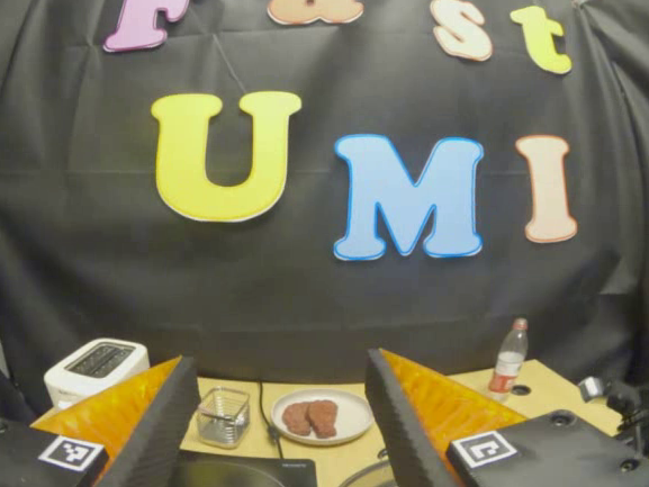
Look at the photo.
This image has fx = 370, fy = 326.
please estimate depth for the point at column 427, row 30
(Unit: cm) 81.3 cm
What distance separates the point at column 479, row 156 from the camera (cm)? 82.9 cm
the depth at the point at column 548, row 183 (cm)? 85.2 cm
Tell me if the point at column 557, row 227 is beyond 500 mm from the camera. yes
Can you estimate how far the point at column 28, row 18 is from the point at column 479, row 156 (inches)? 55.8 in
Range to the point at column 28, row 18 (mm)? 600 mm
